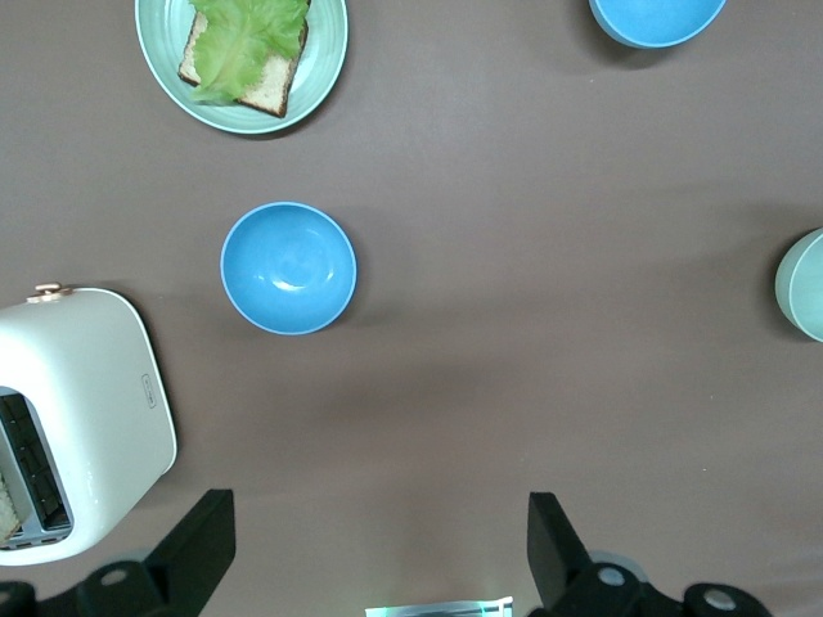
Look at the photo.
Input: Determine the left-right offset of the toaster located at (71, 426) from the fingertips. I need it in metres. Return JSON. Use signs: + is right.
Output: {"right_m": -0.276}
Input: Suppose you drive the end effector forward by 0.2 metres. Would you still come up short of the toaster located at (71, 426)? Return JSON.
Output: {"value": true}
